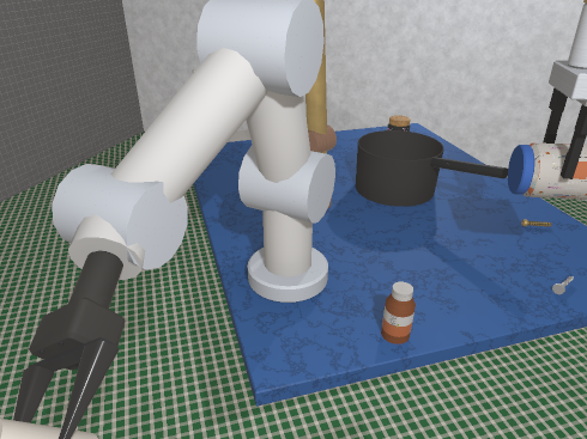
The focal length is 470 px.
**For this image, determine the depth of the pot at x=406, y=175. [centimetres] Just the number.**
105.2

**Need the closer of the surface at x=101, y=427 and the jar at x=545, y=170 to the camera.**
jar at x=545, y=170

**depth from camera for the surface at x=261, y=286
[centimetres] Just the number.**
78.7

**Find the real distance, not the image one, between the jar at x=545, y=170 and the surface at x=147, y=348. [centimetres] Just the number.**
171.6

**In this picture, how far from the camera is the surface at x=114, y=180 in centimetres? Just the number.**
55.1

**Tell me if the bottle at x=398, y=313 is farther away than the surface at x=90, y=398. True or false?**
true

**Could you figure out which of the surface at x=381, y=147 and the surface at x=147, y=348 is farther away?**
surface at x=147, y=348

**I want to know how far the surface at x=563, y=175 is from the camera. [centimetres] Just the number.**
65.6

